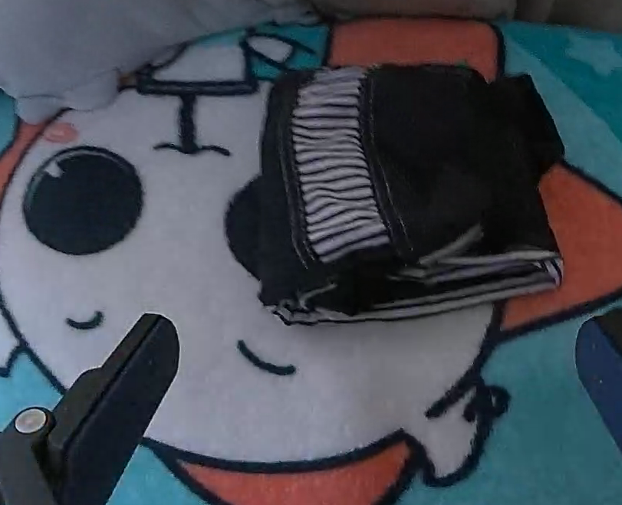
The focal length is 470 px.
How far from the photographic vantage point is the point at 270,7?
1.147 feet

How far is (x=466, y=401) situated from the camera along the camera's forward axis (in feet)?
0.736

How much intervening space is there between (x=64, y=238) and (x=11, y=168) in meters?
0.102

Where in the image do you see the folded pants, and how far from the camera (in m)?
[409,195], 0.217 m

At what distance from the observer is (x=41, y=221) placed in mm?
302

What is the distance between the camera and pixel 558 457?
206 millimetres

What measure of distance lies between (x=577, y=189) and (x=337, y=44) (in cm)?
21.1

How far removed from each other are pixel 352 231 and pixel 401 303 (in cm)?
6.0

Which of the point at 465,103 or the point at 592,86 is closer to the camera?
the point at 465,103

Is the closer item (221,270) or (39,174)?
(221,270)

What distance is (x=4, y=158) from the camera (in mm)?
335

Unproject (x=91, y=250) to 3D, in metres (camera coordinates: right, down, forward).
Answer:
(-0.144, 0.003, 0.287)

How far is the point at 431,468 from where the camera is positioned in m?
0.214

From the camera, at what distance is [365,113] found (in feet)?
0.803

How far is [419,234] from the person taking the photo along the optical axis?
0.205 meters

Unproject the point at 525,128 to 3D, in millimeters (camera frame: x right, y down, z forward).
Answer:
(120, -68, 239)

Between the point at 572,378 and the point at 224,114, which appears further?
the point at 224,114

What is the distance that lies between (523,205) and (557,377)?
0.315ft
